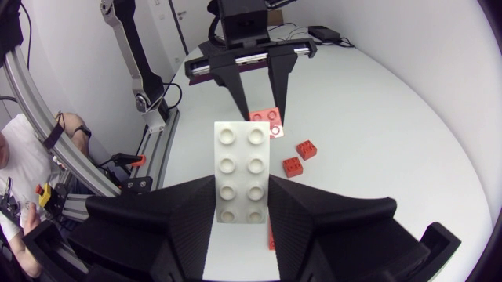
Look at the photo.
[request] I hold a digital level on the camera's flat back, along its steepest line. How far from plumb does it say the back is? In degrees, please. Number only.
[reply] 46
